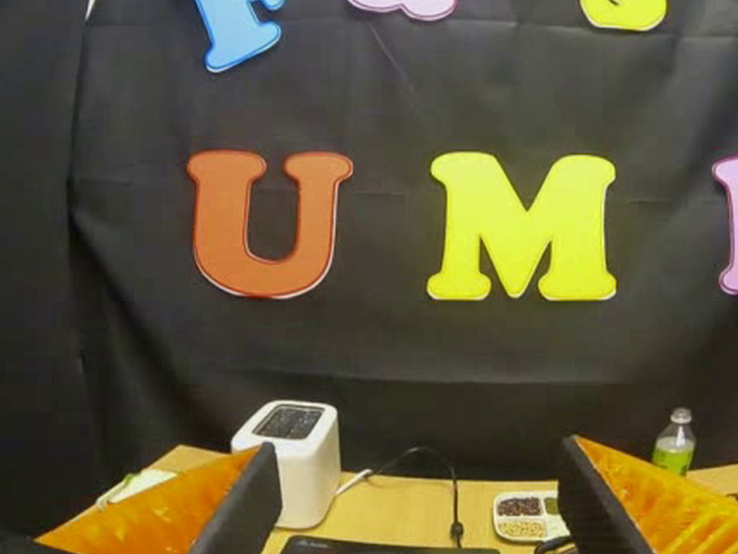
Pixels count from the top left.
Input: Measure how much further back point <596, 57> is relative to point <704, 515>. Report lengths in m. Just the number.
Output: 0.766
Input: does point <119, 530> sit further than 0.14 meters away from the lens
(Y/N)
Output: N.
Input: Determine whether point <179, 460> is positioned at a distance of less than 0.6 meters from the camera. (Y/N)
Output: N.
Input: What's the depth to point <520, 167>? Report lengths in m. Just the number.
Output: 0.912
Input: How far off is point <496, 98> from whoever took this picture? Report lengths in m. Just the number.
Output: 0.902
Input: Where along the depth axis is point <284, 140>, counting from the camera? Report lengths in m. Just the number.
Output: 0.959
